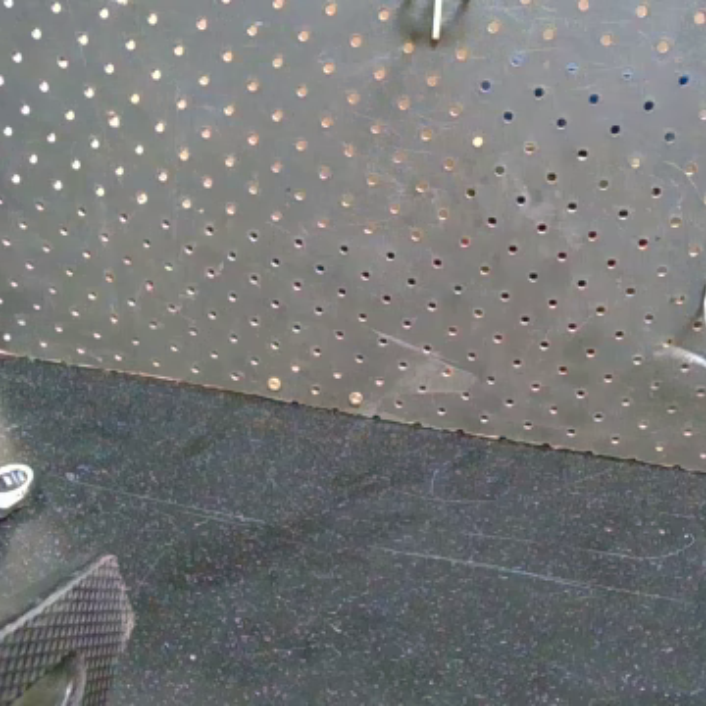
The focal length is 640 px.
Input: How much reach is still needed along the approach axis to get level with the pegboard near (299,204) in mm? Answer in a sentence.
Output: Counting only the direction the gripper points, the pegboard near (299,204) is ahead of the jaw tips by 267 mm.
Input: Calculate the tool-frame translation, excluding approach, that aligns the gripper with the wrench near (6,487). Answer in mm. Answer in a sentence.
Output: In the gripper's frame, pointing the fingers straight at the wrench near (6,487) calls for a shift of 215 mm to the left and 124 mm down.
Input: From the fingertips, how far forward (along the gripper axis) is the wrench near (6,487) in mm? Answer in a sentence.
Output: The approach-axis offset between the TCP and the wrench near (6,487) is 166 mm.
